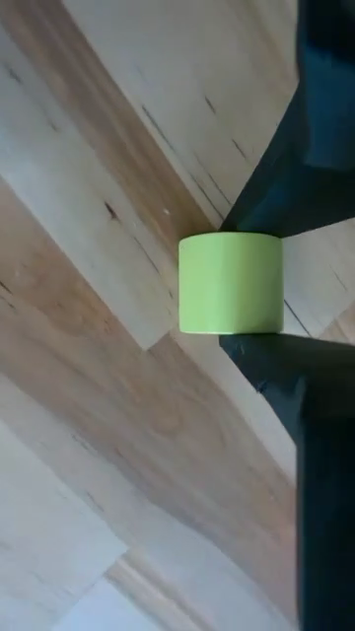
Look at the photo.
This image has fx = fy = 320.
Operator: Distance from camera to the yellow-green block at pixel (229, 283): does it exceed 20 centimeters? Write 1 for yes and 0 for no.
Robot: 0
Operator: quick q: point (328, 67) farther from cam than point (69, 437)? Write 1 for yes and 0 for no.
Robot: 0
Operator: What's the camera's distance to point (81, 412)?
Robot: Around 9.2 centimeters.
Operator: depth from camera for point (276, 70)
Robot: Around 10.5 centimeters.
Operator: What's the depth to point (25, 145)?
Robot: Around 8.3 centimeters.
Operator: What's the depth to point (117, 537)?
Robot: Around 9.8 centimeters.
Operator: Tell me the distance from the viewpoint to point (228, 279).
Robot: Around 8.8 centimeters.
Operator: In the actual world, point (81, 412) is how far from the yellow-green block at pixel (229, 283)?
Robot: Around 5.6 centimeters.
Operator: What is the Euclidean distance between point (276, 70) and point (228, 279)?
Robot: Around 7.6 centimeters.
